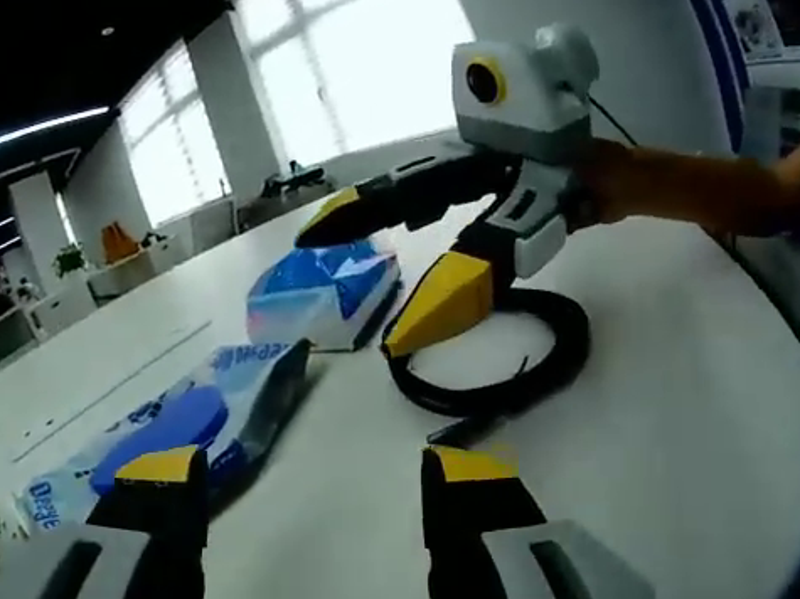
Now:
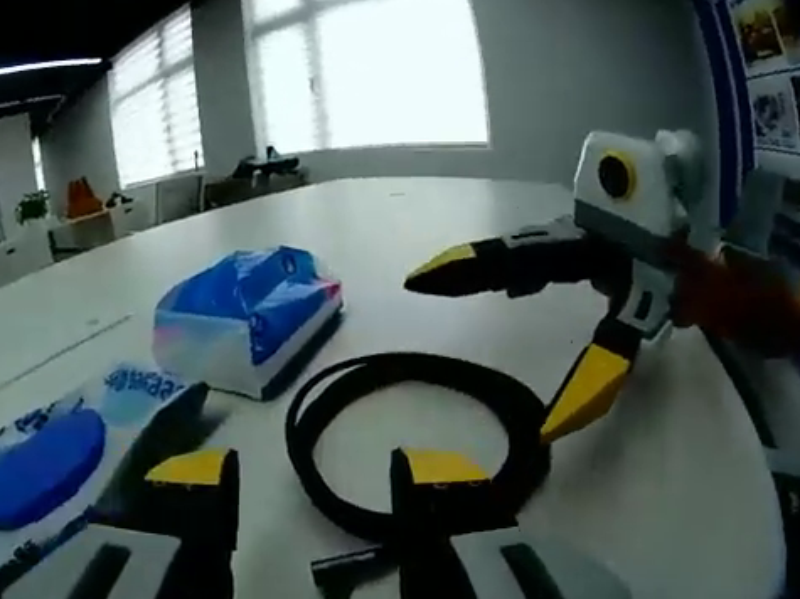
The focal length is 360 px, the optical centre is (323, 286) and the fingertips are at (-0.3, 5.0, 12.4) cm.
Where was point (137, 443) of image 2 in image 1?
[260, 396]
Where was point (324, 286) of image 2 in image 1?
[383, 258]
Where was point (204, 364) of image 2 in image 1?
[299, 330]
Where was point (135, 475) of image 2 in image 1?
[264, 420]
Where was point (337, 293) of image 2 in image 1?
[395, 262]
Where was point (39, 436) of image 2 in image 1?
[159, 418]
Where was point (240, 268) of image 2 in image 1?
[314, 249]
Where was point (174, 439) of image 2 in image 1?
[290, 390]
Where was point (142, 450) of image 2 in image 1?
[265, 401]
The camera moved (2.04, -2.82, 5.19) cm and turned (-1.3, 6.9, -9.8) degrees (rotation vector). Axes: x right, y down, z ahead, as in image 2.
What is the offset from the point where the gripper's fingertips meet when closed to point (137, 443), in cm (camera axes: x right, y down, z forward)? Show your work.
Match in image 1: (260, 396)
Lens distortion: too large to triangulate
Estimated depth ≈ 14.0 cm
Right of the camera ≈ -8.7 cm
Down from the camera ≈ 7.3 cm
From the fingertips = (right, down, depth) − fingertips = (-8.7, 7.3, 14.0) − (-0.3, 5.0, 12.4) = (-8.4, 2.3, 1.6) cm
Between the fingers? no
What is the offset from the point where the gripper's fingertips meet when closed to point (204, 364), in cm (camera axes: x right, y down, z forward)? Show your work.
Match in image 1: (299, 330)
Lens distortion: too large to triangulate
Estimated depth ≈ 21.8 cm
Right of the camera ≈ -7.6 cm
Down from the camera ≈ 5.0 cm
From the fingertips = (right, down, depth) − fingertips = (-7.6, 5.0, 21.8) − (-0.3, 5.0, 12.4) = (-7.3, 0.0, 9.4) cm
Between the fingers? no
